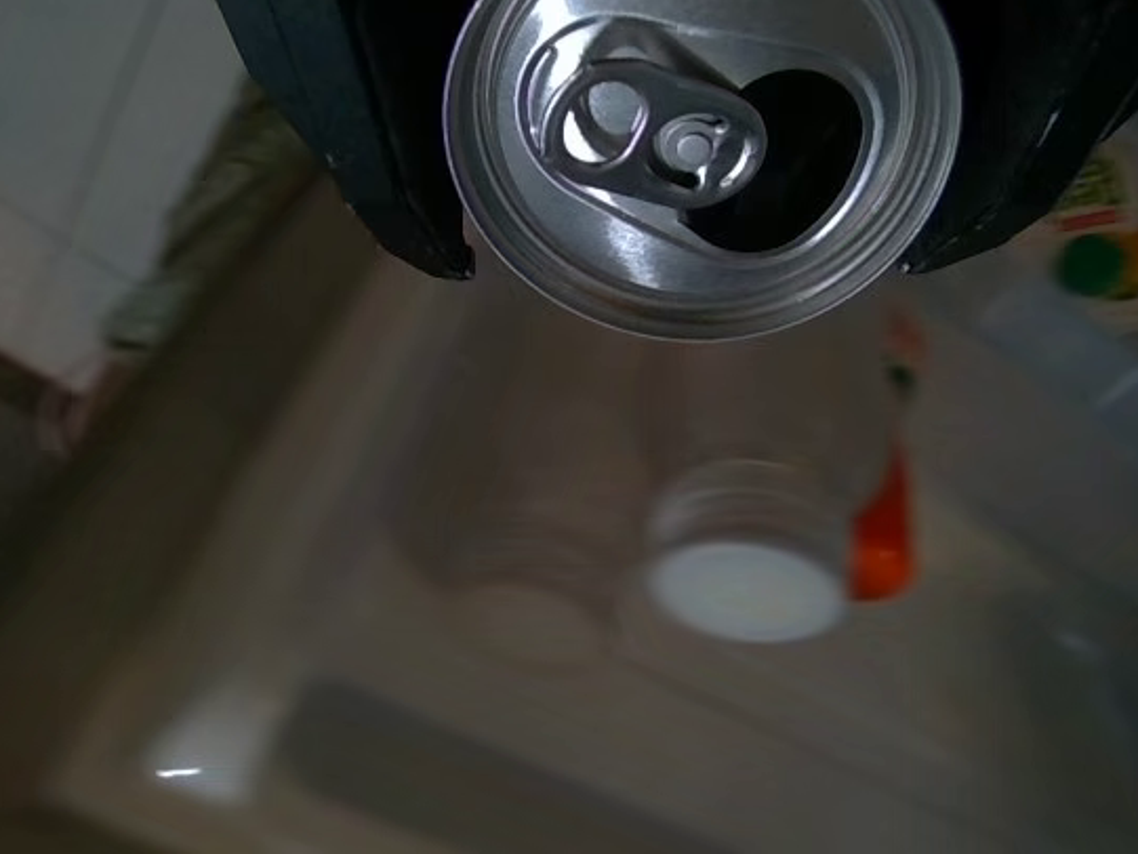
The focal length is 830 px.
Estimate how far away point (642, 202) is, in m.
0.090
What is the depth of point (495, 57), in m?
0.079
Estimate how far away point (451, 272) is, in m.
0.099
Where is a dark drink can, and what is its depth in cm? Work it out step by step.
Position in the image: (705, 74)
Edge pixels: (446, 92), (960, 92)
Apparent size = 960 - 446 = 514 px
Physical size ≈ 4.9 cm
Distance from the camera = focal length · physical size / apparent size = 830 · 4.9 / 514 = 7.9 cm
